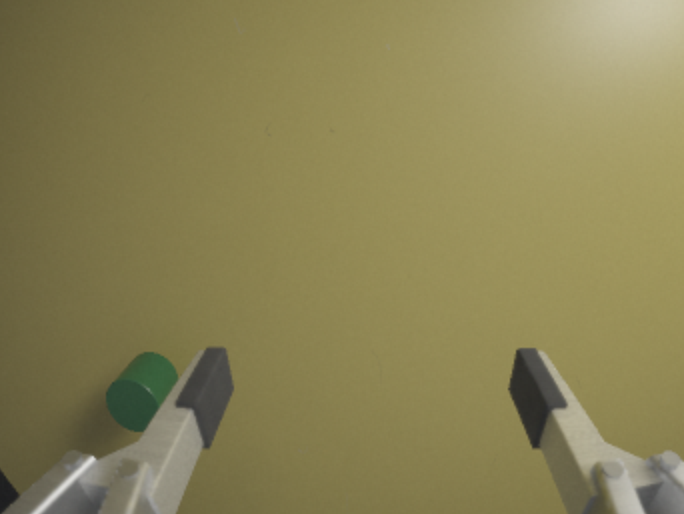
The cylinder — how far ahead of the fingertips along the approach axis? Report lengths in inches. approximately 1.1 inches
Estimate the left/right move needed to align the gripper with the cylinder. Report lengths in inches. left 3.7 inches
Need to align with the surface at (77, 371): what's my horizontal and vertical correction? Report lengths in inches. left 5.9 inches, down 1.6 inches
Measured only along the gripper's pointing direction, how far away from the fingertips is the surface at (77, 371)? Report lengths in inches. approximately 2.0 inches
gripper cam: up or down to line up with the cylinder? down
